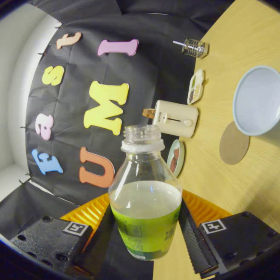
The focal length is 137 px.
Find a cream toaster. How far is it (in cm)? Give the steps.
Location: (176, 118)
Edges: (153, 115), (196, 123)
Size in the image = √((196 − 153)² + (123 − 115)²) = 44 px
Real size ≈ 16.0 cm
Distance = focal length × real size ÷ size in the image = 137 × 16.0 ÷ 44 = 49.8 cm
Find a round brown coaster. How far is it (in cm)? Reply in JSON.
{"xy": [233, 144], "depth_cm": 25.1}
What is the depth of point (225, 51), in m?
0.341
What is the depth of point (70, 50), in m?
0.757
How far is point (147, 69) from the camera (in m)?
0.721
